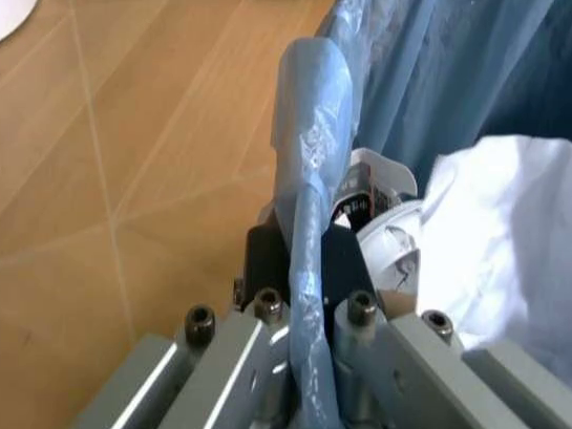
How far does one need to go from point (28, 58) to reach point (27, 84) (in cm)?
5.4

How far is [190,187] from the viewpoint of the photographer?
0.529 m

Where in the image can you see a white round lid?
(394, 239)

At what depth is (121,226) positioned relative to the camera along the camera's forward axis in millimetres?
476

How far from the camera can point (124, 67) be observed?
62.1 cm

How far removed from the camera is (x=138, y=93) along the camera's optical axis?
60.0 cm

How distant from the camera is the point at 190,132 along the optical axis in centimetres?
58.0

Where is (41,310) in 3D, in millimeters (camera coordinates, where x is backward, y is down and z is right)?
(-403, 90, -304)

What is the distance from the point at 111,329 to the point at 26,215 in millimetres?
189

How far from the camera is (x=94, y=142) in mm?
533

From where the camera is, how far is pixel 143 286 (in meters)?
0.444

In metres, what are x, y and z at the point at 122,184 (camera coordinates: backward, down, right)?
(-0.508, -0.035, -0.251)

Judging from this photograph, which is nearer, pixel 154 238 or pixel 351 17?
pixel 351 17

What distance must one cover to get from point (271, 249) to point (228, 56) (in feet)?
2.085

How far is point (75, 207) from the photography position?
1.559 feet

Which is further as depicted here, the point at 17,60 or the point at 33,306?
the point at 17,60

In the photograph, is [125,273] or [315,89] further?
[125,273]

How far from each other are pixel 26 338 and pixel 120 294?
0.108m
